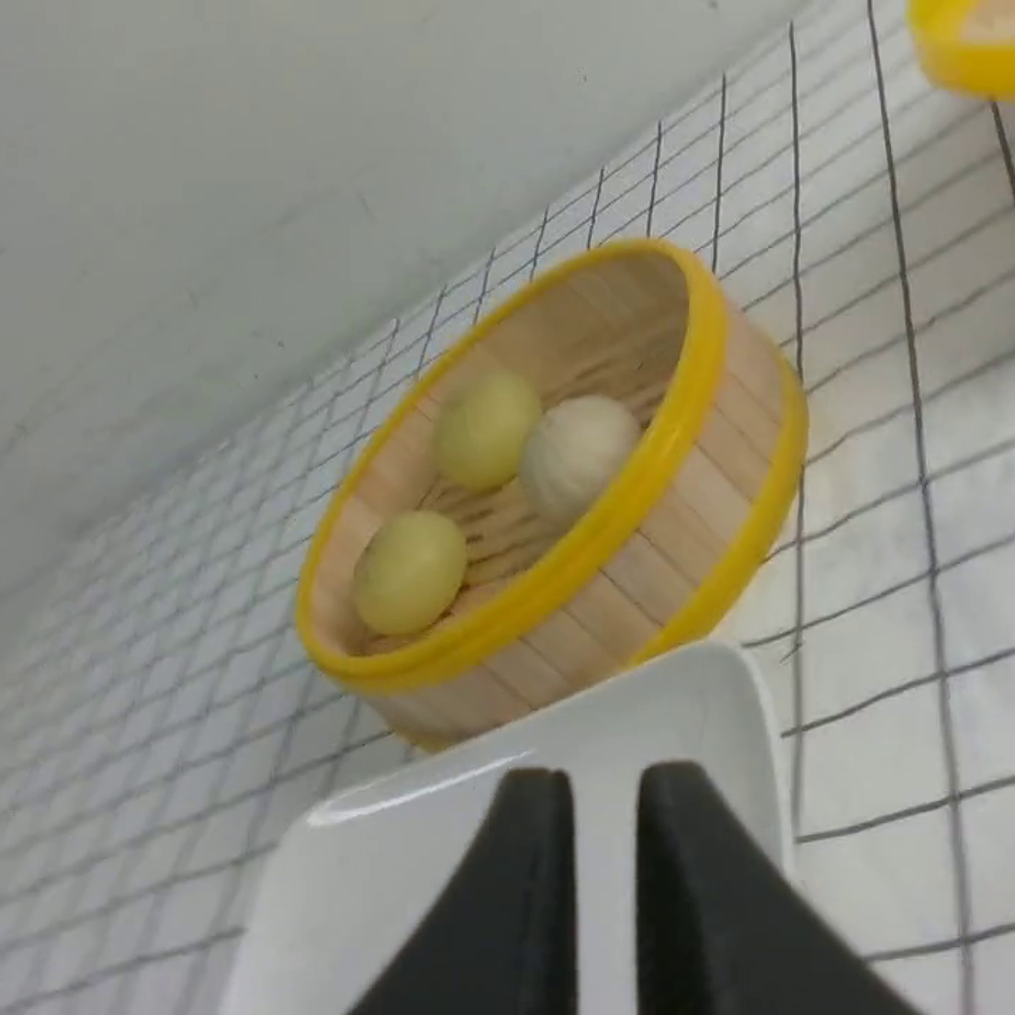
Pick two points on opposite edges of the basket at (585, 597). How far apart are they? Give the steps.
Physical span ≈ 19.9 cm
Edge pixels: (356, 694), (756, 327)
Span in the image = √((756 − 356)² + (694 − 327)²) = 543 px
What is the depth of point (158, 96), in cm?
79.5
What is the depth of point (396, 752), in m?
0.54
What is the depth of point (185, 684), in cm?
74.7
